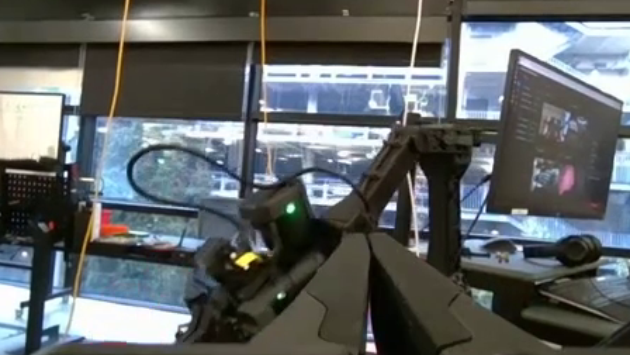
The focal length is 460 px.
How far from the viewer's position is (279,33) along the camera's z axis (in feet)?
10.31

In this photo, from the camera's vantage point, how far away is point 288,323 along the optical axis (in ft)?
0.21

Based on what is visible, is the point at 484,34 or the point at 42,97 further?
the point at 42,97

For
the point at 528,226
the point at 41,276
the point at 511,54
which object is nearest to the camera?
the point at 511,54

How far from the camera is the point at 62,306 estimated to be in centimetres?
309.2

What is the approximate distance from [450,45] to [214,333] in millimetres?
2799

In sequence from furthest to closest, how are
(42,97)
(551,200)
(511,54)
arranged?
(42,97) > (551,200) > (511,54)

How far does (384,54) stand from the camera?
304.2 centimetres

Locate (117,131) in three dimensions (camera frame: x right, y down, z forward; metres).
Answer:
(-1.494, -0.347, 3.453)

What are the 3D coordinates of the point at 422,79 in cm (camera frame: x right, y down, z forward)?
(70.7, -64.2, 297.2)

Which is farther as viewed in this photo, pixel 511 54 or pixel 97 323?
pixel 97 323

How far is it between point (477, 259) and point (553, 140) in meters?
0.34

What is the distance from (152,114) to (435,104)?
2028 mm

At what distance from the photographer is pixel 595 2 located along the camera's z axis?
2669mm

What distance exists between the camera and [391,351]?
82 millimetres

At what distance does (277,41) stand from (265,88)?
33.7 cm

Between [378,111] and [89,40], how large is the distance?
2.24 metres

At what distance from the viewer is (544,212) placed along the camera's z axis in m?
1.07

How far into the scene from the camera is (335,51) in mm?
3112

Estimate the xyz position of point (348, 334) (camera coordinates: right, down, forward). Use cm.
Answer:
(0.4, 2.1, 6.0)

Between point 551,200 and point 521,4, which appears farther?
point 521,4

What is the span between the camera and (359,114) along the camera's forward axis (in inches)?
121.36

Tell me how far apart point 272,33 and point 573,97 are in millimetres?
2390
